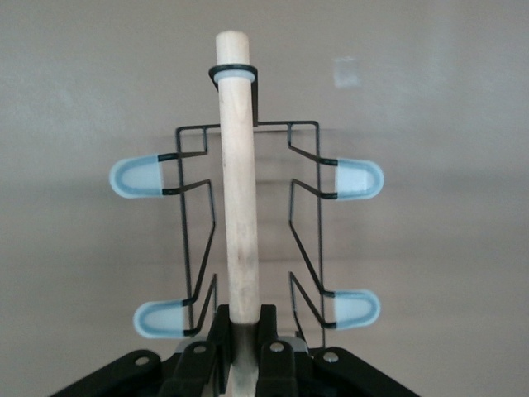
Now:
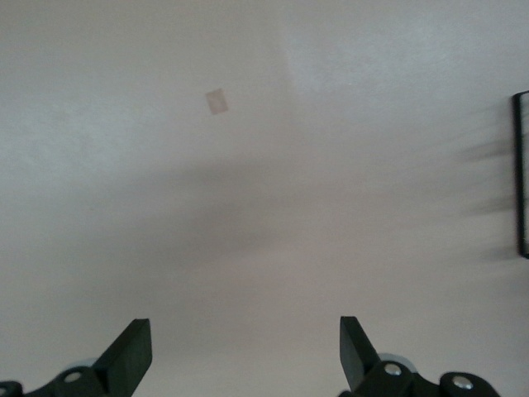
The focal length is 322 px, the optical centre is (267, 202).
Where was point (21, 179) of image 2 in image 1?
[44, 120]
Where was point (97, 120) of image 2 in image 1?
[177, 61]
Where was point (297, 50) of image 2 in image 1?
[459, 29]
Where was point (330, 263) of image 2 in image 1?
[429, 300]
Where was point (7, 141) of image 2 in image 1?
[40, 63]
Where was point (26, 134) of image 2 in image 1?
[70, 59]
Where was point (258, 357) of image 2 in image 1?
out of view
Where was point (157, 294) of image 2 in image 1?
[196, 308]
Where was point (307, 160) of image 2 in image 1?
[435, 168]
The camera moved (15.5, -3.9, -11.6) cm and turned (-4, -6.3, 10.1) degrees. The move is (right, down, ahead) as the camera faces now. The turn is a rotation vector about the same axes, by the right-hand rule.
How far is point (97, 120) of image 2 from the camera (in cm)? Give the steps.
Match in image 1: (177, 61)
Lens distortion: small
Without the rotation = (177, 61) rotated by (4, 6.3, -10.1) degrees = (187, 53)
Parallax in x = 187 - 97 = 90 px
Pixels from centre = 187 - 267 = -80 px
Depth = (focal length * move right - pixels from centre * move ahead) / parallax = (322 * 15.5 - (-80) * (-11.6)) / 90 = (4991 - 928) / 90 = 4063 / 90 = 45.1 cm
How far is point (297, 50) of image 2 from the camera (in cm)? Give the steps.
Match in image 1: (459, 29)
Lens distortion: small
Without the rotation = (459, 29) rotated by (4, 6.3, -10.1) degrees = (480, -54)
Parallax in x = 480 - 297 = 183 px
Pixels from centre = 480 - 267 = 213 px
Depth = (focal length * move right - pixels from centre * move ahead) / parallax = (322 * 15.5 - 213 * (-11.6)) / 183 = (4991 - (-2470.8)) / 183 = 7461.8 / 183 = 40.8 cm
